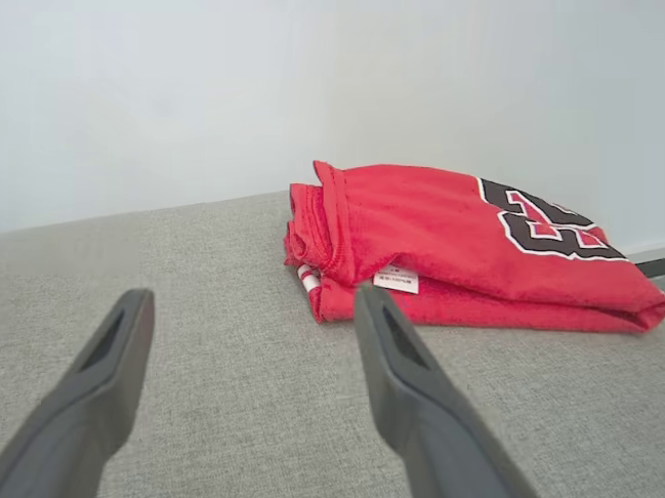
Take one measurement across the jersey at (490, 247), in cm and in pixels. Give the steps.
True size ≈ 20.6 cm
Opposite edges: (284, 240), (620, 252)
Size in pixels = √((620 − 284)² + (252 − 240)²) = 336 px
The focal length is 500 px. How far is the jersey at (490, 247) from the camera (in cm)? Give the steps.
Depth = focal length × true size / size in pixels = 500 × 20.6 / 336 = 30.7 cm
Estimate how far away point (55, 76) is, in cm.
53.5
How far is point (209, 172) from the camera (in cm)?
62.2
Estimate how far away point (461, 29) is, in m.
0.601
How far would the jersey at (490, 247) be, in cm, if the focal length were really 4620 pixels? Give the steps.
Depth = focal length × true size / size in pixels = 4620 × 20.6 / 336 = 283.2 cm
